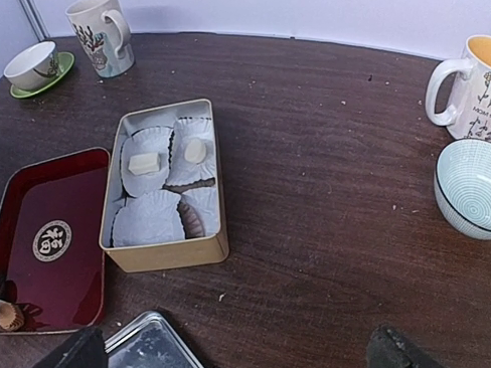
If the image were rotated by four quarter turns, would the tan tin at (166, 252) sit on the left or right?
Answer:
left
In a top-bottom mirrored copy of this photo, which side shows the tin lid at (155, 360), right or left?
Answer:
left
